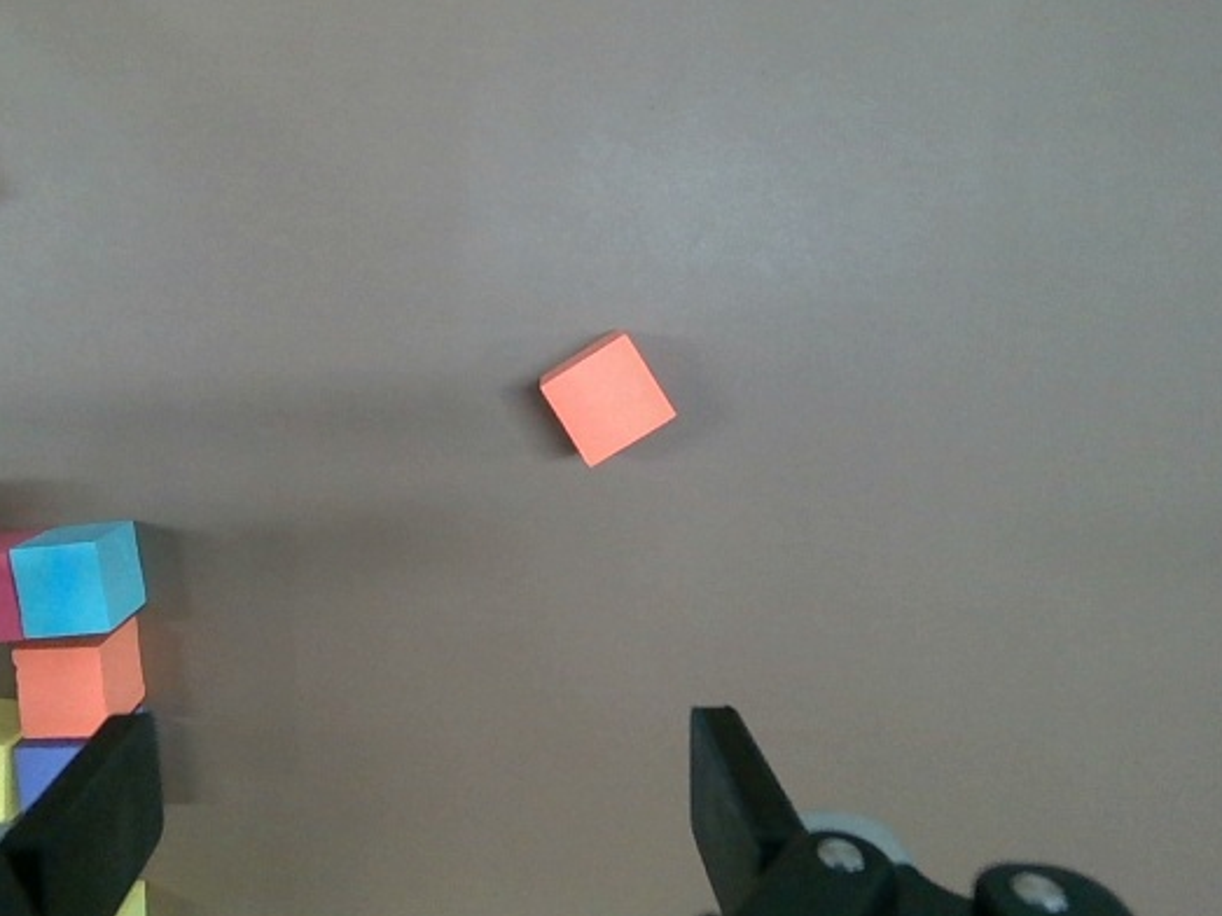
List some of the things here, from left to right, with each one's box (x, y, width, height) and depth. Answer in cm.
- blue cube: [9, 521, 136, 119], 57.9 cm
- orange cube: [12, 617, 133, 124], 58.9 cm
- orange cube: [540, 332, 135, 135], 55.1 cm

